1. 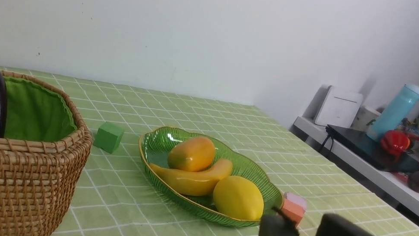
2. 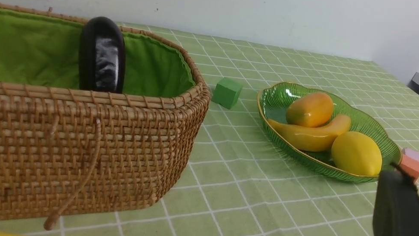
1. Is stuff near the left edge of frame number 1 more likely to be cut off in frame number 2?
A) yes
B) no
B
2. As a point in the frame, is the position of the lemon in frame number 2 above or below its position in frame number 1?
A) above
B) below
A
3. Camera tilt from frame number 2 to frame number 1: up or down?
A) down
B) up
B
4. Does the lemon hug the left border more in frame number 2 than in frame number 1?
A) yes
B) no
B
